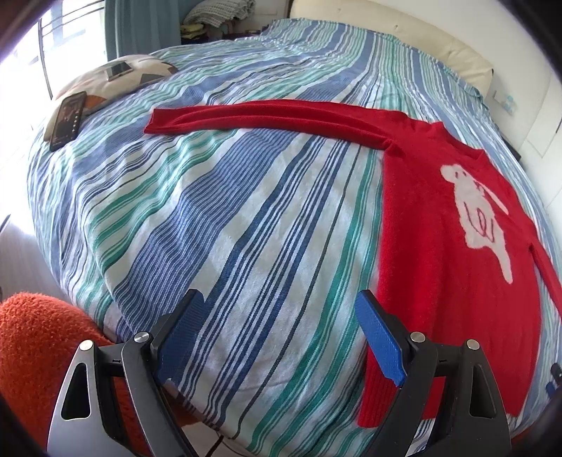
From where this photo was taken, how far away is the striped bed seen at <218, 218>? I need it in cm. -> The distance between the lens and the striped bed seen at <218, 218> is 16.2 cm.
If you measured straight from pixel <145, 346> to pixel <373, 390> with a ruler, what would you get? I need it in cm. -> The segment joining pixel <145, 346> and pixel <373, 390> has a length of 13.5 cm.
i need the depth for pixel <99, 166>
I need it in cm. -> The distance between the lens and pixel <99, 166> is 18.4 cm.
